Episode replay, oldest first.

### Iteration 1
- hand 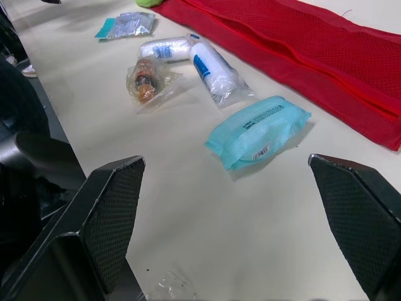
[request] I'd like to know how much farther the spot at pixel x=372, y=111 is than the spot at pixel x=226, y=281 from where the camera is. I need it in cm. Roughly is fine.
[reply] Estimated 7 centimeters.
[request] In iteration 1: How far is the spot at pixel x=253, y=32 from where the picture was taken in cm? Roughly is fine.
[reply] 33 centimeters or so.

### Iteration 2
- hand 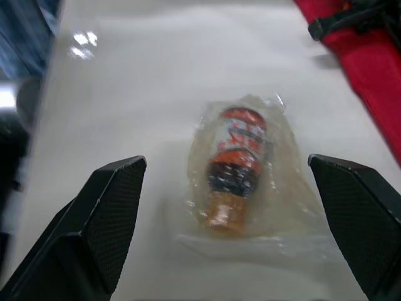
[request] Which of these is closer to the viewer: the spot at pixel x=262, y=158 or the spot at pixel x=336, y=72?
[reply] That's the spot at pixel x=262, y=158.
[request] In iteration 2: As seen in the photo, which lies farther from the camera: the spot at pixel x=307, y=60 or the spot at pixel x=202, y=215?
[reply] The spot at pixel x=307, y=60 is the more distant one.
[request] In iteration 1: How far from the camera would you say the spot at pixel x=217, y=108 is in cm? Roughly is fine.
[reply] About 28 centimeters.
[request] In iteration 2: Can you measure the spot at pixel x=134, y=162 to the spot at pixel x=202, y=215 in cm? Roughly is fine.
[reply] 6 centimeters or so.
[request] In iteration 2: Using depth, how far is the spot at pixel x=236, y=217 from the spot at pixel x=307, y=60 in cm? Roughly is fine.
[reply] About 18 centimeters.
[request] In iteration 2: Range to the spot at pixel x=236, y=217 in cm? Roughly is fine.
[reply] About 12 centimeters.
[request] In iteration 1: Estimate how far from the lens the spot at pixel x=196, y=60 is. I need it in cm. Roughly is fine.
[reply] Somewhere near 30 centimeters.
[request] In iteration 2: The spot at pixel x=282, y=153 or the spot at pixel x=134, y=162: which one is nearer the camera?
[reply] Going with the spot at pixel x=134, y=162.
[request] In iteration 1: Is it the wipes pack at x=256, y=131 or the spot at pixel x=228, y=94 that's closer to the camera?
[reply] The wipes pack at x=256, y=131 is the nearer one.
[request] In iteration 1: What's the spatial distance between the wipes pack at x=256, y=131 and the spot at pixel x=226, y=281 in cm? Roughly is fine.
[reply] roughly 12 centimeters
